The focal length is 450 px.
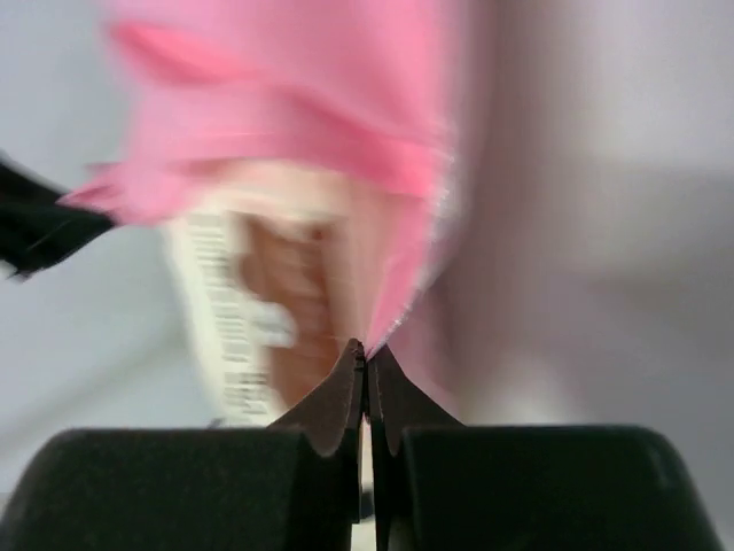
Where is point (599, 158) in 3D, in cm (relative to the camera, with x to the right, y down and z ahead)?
(7.5, -4.0, 14.9)

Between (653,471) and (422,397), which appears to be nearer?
(653,471)

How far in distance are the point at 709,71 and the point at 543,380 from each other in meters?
0.123

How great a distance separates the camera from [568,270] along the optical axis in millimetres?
168

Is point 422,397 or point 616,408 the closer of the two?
point 422,397

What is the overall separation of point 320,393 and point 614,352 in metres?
0.115

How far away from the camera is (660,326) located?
0.143 metres

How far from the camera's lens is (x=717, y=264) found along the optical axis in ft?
0.410

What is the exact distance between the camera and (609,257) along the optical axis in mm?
153

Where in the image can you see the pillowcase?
[333,138]

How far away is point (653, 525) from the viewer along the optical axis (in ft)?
0.097

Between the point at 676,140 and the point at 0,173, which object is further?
the point at 0,173

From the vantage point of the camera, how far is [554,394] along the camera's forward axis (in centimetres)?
18.7

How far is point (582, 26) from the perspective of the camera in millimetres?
143

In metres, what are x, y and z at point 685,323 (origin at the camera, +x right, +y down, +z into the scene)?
(0.095, 0.014, 0.135)

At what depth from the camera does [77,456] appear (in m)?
0.033

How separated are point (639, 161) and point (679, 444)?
0.092m

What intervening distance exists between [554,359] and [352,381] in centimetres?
11.3
